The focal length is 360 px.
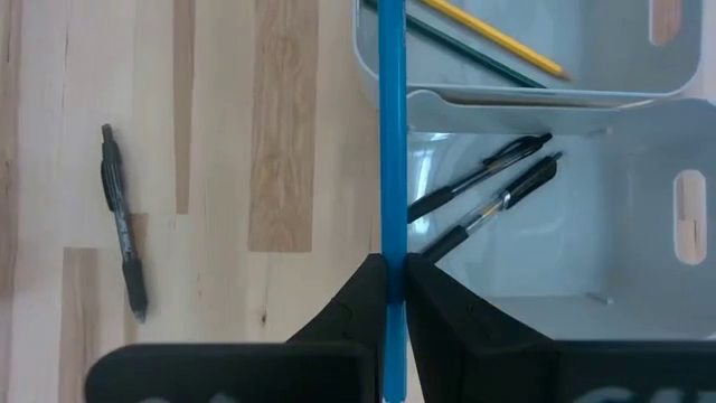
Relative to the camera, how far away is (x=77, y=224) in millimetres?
259

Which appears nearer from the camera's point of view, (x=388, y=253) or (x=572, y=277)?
(x=388, y=253)

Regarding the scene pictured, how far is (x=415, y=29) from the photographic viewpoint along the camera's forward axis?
27.3 cm

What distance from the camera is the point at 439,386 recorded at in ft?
0.259

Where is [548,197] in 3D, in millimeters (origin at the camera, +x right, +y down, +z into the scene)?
(145, -5, 276)

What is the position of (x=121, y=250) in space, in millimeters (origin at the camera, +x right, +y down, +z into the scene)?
(-167, 32, 254)

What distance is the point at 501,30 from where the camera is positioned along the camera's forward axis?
0.913 ft

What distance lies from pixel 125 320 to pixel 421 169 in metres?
0.242

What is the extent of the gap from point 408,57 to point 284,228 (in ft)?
0.519

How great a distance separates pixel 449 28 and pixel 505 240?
16.6 centimetres

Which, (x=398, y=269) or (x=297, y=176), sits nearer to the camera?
(x=398, y=269)

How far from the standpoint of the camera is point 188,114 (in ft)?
0.871

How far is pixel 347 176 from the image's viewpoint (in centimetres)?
27.2

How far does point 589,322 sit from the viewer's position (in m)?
0.226

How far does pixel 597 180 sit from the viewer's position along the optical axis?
0.277 m

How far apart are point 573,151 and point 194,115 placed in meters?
0.287

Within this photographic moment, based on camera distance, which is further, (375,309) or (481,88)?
(481,88)

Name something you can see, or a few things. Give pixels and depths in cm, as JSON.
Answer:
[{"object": "yellow pencil", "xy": [498, 35], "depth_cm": 27.0}, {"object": "blue pencil", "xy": [392, 240], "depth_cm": 10.7}]
